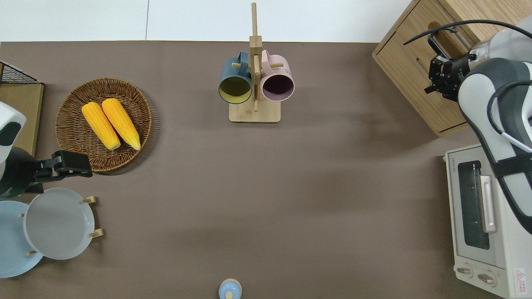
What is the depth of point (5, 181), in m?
0.36
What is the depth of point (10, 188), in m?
0.38
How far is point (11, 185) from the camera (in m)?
0.38
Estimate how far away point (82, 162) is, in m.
0.47
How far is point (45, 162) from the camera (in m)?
0.43
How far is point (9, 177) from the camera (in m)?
0.37
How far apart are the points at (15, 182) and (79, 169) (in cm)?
8.5
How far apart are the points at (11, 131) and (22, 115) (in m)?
0.02
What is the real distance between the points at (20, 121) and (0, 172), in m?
0.07
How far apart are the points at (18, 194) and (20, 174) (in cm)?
3.4
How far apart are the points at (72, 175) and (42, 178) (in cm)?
4.3
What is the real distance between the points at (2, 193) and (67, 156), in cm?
8.9
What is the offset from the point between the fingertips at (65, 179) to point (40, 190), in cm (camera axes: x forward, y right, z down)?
-0.9, -3.7, 1.8
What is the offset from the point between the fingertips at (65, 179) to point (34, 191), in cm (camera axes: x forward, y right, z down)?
-2.4, -3.7, 1.8
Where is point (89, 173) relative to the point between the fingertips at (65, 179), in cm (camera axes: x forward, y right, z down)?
-0.8, 4.9, -1.2
